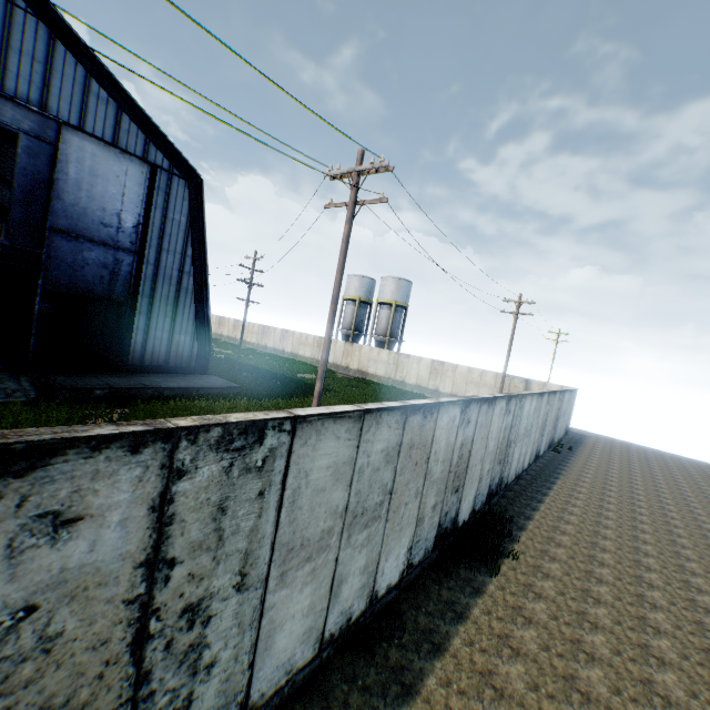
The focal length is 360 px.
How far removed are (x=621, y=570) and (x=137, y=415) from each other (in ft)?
52.6

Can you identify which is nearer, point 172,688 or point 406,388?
point 172,688

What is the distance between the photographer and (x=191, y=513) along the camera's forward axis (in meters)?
2.89

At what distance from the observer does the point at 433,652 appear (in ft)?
18.5

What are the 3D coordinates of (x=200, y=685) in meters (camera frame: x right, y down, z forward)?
(-1.43, 3.06, 3.29)

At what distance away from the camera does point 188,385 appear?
58.9ft

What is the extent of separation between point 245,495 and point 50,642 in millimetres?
1491

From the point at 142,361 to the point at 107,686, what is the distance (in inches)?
752

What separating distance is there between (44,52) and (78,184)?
4.77 metres

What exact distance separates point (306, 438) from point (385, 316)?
137 ft

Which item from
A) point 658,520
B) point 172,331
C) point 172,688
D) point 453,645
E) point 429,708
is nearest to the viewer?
point 172,688

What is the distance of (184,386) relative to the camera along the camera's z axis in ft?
57.6

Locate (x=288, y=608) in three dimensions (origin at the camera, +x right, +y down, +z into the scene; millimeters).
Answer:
(-766, 2943, 4121)

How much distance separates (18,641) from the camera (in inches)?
83.8

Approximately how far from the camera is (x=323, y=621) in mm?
4754

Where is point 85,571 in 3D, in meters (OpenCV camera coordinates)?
(-1.78, 1.44, 2.35)

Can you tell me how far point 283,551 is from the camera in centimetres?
387

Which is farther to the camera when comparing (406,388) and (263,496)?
(406,388)

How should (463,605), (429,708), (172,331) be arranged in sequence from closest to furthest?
(429,708) < (463,605) < (172,331)

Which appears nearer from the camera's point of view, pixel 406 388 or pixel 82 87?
pixel 82 87

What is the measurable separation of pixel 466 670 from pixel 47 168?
21198 mm

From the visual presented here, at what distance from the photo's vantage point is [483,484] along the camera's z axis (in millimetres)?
10023

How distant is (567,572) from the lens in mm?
8602
